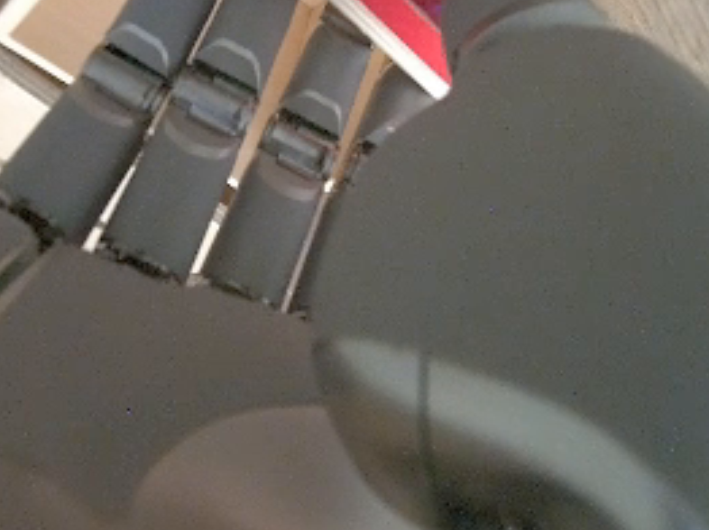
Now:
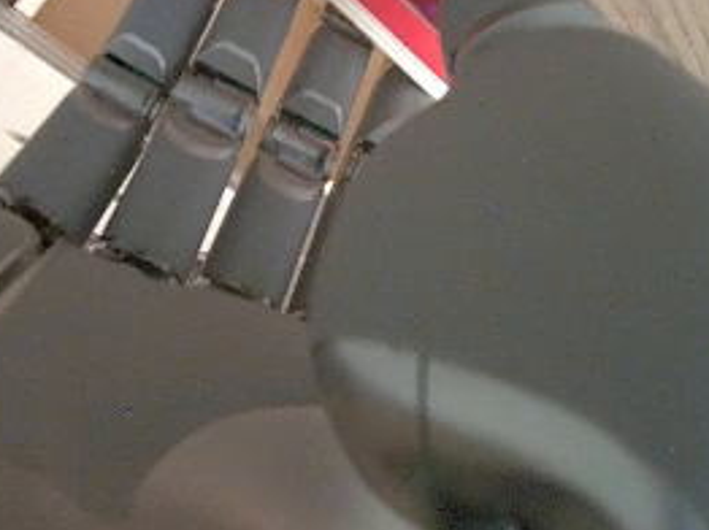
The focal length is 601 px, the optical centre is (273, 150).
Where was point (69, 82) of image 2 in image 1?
[45, 103]
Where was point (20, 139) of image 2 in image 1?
out of view
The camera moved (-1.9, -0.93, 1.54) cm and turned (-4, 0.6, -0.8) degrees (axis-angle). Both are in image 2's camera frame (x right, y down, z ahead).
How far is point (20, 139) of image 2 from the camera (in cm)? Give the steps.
In image 1: out of view, so can't triangulate
Estimated depth: about 24.3 cm
